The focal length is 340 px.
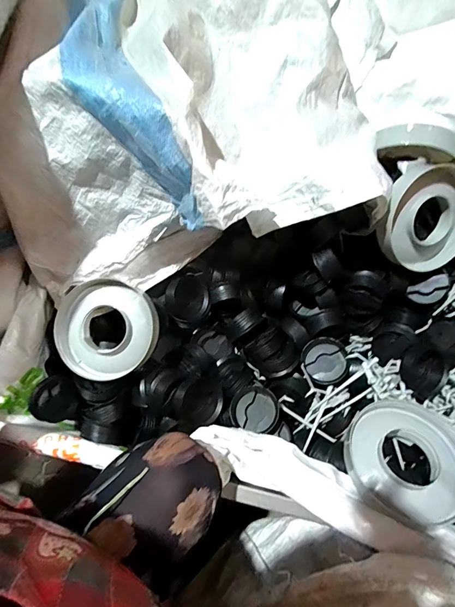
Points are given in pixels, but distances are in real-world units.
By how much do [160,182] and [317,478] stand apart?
1.516 feet

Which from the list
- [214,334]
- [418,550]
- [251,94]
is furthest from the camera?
[214,334]

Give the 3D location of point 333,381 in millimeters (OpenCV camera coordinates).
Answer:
(172, 126, 551)

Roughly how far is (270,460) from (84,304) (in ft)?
1.24

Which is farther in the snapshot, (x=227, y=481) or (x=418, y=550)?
(x=227, y=481)

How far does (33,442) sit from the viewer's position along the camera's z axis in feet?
1.69

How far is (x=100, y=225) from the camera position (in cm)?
52.5

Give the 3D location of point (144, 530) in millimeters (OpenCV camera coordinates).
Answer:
(-89, 244, 366)

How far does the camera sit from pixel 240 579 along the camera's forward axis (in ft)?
1.57

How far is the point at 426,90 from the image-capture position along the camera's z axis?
634mm

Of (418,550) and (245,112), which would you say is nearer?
(418,550)

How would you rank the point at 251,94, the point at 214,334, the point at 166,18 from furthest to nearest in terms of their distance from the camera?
the point at 214,334
the point at 251,94
the point at 166,18

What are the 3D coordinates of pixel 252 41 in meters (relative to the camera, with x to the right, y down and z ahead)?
(0.038, -0.403, 0.525)

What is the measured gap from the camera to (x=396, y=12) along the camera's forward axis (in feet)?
2.31

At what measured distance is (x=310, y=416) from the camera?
58.5 centimetres

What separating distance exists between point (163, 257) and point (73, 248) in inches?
5.55

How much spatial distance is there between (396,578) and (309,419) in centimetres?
25.7

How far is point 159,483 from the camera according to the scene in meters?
0.38

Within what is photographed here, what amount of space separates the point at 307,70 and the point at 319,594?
68.0 centimetres

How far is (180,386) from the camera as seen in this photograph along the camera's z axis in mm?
529

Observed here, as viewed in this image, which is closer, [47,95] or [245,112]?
[47,95]

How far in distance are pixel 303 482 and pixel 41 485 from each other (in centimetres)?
56.0

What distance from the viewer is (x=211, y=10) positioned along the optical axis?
1.645ft
